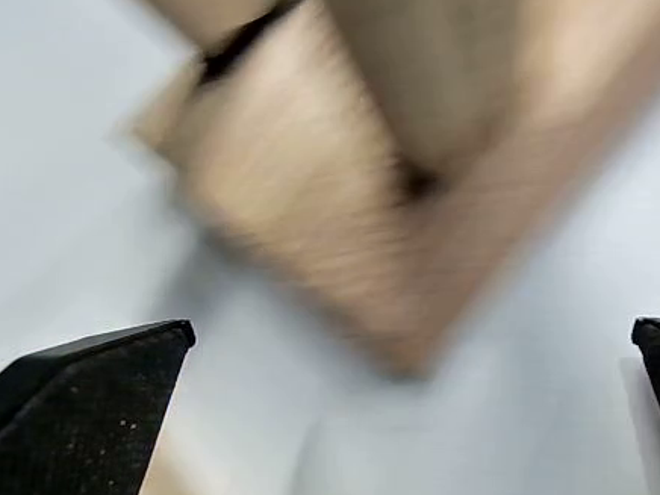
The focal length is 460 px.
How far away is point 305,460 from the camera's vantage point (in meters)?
0.112

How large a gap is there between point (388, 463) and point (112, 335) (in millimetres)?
64

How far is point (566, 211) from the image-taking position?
0.349 ft

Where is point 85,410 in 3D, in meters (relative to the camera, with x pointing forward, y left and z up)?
(0.072, 0.036, -0.025)

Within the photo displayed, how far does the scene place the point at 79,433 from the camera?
2.78 inches

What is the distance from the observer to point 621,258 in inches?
3.79

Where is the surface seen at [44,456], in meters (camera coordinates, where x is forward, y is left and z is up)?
(0.064, 0.038, -0.028)

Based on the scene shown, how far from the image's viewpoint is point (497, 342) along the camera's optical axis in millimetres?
102

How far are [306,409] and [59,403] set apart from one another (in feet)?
0.207

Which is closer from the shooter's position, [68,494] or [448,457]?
[68,494]

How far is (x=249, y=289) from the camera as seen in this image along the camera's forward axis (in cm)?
14.9

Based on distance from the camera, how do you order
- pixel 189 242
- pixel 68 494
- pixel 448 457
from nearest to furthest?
pixel 68 494 → pixel 448 457 → pixel 189 242

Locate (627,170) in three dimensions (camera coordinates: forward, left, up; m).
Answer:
(0.104, -0.071, 0.019)

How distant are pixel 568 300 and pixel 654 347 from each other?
2.1 centimetres

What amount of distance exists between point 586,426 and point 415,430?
3.8 cm

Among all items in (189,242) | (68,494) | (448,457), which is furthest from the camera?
(189,242)

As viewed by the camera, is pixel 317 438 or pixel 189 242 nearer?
pixel 317 438

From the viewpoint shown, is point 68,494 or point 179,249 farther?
point 179,249

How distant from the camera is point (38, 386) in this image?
0.214ft

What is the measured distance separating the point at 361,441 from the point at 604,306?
65mm

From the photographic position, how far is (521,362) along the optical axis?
9.8 cm

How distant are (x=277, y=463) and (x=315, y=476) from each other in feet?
0.038

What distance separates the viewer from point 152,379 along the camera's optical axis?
8.9cm
